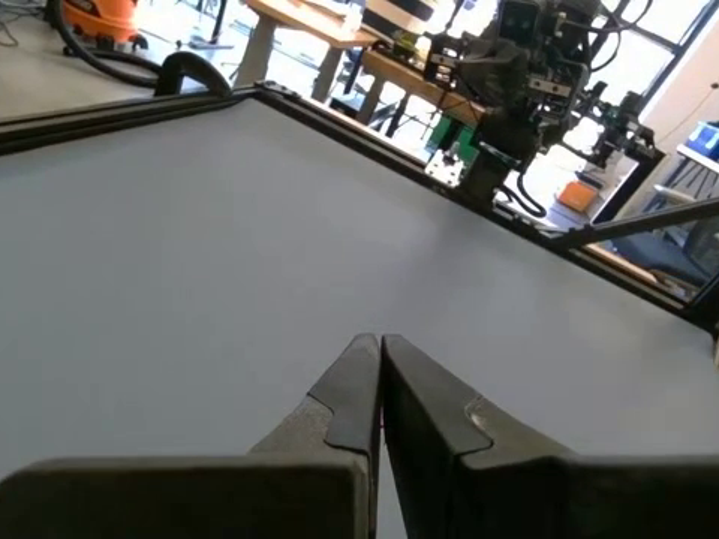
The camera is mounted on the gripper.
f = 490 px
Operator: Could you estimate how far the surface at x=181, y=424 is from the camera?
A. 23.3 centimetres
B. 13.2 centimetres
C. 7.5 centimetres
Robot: A
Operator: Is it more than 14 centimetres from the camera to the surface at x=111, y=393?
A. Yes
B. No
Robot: A
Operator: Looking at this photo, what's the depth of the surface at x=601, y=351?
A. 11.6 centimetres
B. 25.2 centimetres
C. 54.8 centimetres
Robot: C
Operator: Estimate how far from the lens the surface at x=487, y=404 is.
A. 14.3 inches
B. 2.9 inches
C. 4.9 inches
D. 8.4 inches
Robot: B
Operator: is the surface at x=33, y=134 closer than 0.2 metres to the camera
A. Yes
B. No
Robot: B
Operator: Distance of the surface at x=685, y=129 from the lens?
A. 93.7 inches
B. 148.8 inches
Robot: B
